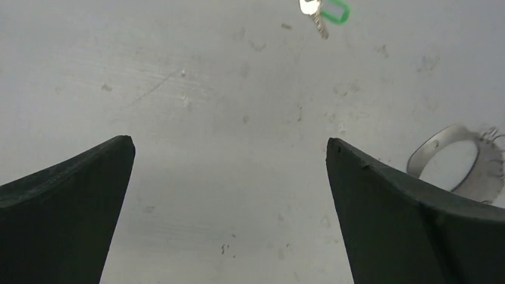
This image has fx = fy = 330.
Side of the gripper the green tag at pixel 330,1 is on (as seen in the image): right
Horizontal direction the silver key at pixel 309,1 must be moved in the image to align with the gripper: left.
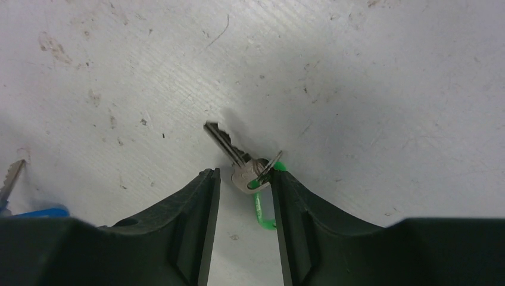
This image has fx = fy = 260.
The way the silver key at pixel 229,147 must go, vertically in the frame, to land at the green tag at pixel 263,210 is down.
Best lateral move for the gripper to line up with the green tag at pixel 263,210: right.
